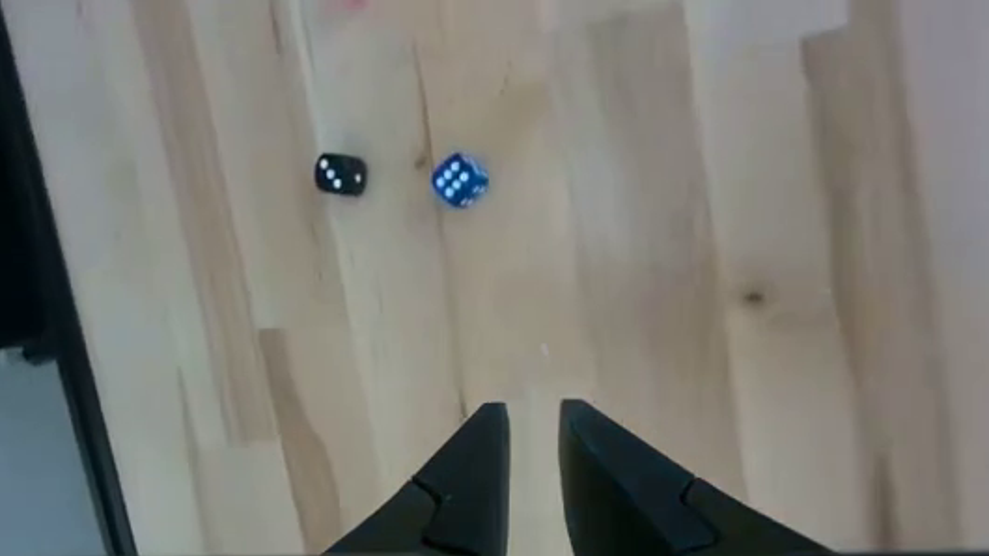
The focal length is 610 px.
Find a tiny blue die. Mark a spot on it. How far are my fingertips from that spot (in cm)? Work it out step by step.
Where the fingertips would meet: at (544, 436), depth ≈ 10.9 cm
Tiny blue die: at (461, 178), depth ≈ 20.2 cm
Forward = object depth − fingertip depth = 20.2 − 10.9 = 9.3 cm
Right of the fingertips ≈ -1.8 cm
Down from the fingertips ≈ -7.0 cm
Distance = √(forward² + right² + down²) = √(9.3² + (-1.8)² + (-7.0)²) = 11.8 cm
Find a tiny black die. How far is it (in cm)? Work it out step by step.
Position in the image: (342, 170)
Edges: (314, 170), (366, 178)
Size in pixels = √((366 − 314)² + (178 − 170)²) = 53 px
True size ≈ 1.8 cm
Depth = focal length × true size / size in pixels = 610 × 1.8 / 53 = 20.7 cm
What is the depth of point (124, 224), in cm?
26.1
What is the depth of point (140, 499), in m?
0.285
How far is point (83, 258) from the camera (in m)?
0.271
